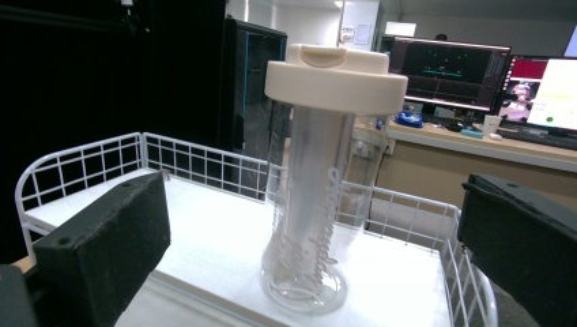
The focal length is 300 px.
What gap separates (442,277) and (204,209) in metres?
0.245

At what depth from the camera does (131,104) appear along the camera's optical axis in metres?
1.385

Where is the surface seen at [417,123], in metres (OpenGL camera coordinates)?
(0.666, 0.210, -1.511)

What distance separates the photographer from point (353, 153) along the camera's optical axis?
166mm

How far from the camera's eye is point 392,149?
1.521m

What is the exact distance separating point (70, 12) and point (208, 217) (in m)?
1.246

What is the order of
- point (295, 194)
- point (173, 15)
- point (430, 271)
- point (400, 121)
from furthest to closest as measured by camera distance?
point (400, 121), point (173, 15), point (430, 271), point (295, 194)

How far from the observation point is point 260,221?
1.040ft

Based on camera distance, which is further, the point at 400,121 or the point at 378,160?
the point at 400,121

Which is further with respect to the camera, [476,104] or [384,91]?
[476,104]

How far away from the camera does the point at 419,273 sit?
262 millimetres

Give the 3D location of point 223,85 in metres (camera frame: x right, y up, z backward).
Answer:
(-0.294, 0.367, -1.368)

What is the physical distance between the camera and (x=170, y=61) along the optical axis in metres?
1.347

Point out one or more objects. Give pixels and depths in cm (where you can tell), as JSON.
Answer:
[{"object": "clear bottle", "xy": [306, 205]}, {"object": "wire basket rack", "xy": [82, 160]}, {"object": "broad cream lid", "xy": [334, 76], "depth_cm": 14.6}]

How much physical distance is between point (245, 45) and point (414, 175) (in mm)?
1085

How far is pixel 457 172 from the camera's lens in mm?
1436

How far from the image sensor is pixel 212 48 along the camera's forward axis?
1.291 metres

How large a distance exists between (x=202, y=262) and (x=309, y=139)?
15.3 centimetres
